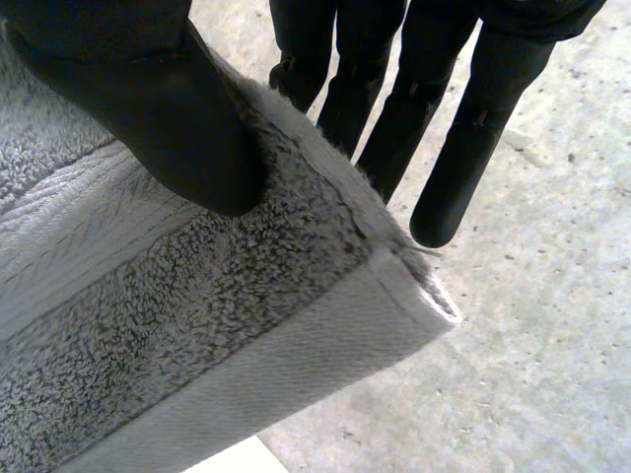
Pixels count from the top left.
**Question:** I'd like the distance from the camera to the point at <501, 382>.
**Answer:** 50.8 cm

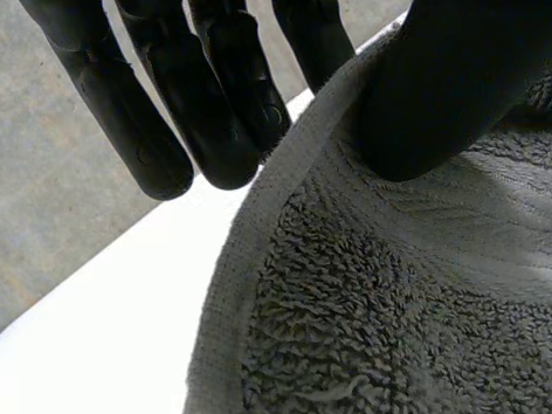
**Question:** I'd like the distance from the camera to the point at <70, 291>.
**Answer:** 55.9 cm

